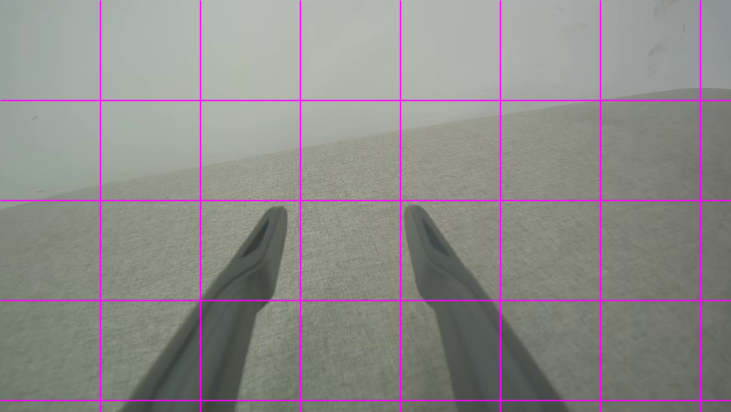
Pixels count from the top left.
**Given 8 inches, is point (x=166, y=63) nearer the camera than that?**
No.

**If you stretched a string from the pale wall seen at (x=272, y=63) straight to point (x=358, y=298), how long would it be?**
15.1 inches.

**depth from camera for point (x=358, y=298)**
6.1 inches.

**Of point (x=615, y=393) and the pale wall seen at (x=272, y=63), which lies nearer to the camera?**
Point (x=615, y=393).

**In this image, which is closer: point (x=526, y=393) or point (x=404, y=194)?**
Point (x=526, y=393).

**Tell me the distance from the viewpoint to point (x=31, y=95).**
14.4 inches.

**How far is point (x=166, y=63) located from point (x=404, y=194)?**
15.2 inches.

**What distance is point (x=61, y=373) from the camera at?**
5.2 inches.

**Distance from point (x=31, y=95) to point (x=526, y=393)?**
23.8 inches.

